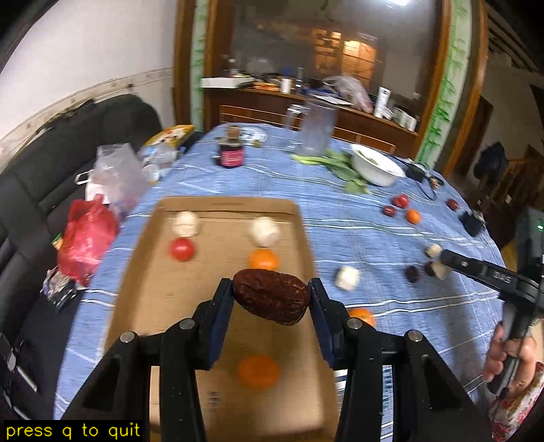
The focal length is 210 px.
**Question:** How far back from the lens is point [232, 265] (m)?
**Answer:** 0.249

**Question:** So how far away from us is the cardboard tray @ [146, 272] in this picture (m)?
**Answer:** 0.221

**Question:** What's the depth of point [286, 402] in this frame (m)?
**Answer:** 0.143

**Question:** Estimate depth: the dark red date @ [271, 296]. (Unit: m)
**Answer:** 0.103

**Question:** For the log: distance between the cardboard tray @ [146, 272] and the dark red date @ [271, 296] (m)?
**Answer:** 0.194

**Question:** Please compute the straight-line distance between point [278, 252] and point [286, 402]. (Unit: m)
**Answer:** 0.183

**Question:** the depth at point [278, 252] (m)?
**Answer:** 0.274

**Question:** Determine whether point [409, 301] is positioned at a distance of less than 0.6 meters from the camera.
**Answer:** yes

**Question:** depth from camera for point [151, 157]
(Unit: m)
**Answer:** 0.783

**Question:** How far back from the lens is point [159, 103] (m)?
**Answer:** 1.157

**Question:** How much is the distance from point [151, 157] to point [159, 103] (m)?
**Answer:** 0.746

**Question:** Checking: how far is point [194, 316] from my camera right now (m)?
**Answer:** 0.082

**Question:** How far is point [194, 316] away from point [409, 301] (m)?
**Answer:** 0.279

